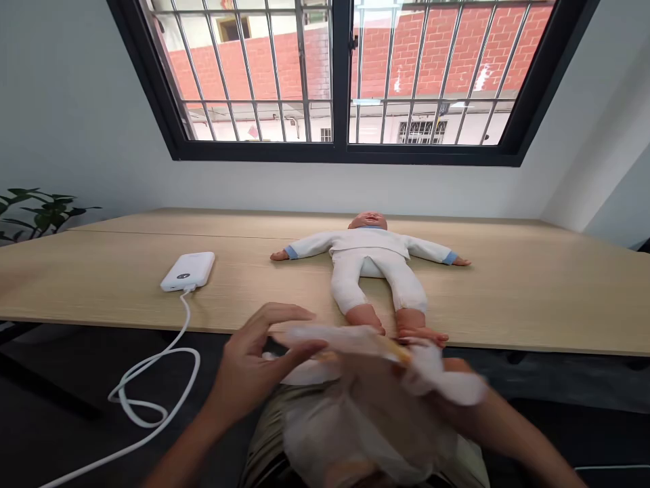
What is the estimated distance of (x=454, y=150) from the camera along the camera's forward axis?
2.771 feet

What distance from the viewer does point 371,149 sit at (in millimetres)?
869

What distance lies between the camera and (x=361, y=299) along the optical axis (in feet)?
1.073

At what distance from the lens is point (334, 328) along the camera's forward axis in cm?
18.0

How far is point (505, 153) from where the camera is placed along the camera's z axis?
0.787m

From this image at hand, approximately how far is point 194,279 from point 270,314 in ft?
1.033

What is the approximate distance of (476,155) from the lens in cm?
84.0

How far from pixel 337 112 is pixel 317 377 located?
3.301 feet

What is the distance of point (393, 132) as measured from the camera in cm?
407.2

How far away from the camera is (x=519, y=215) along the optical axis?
3.034 feet

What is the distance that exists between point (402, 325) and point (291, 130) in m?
5.801

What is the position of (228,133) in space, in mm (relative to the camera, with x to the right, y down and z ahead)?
(-2200, -3401, 5218)

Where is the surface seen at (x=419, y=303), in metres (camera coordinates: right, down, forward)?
(0.142, 0.118, 0.306)

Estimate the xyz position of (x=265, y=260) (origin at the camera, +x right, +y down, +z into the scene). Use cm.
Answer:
(-14.7, 5.4, 55.5)

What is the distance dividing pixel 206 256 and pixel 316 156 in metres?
0.691

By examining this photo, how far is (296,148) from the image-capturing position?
0.907 m

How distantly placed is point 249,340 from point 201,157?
1.073m

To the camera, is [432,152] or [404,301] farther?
[432,152]

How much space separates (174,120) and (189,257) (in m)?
0.821
